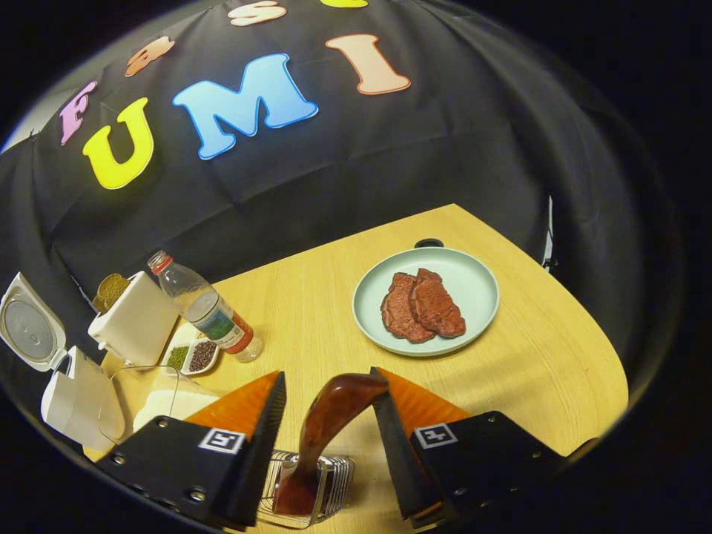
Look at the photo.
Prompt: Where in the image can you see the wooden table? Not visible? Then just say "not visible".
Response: x=307, y=297

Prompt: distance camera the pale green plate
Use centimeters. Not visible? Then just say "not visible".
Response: 30.4

